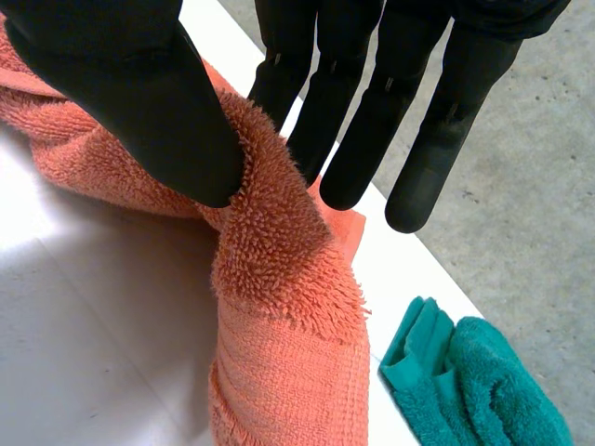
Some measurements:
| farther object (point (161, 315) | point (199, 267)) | Point (199, 267). |
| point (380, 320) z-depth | 0.32 metres. |
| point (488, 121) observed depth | 0.55 metres. |
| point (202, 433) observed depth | 0.15 metres. |
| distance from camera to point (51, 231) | 0.15 metres. |
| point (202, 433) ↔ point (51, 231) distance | 0.10 metres. |
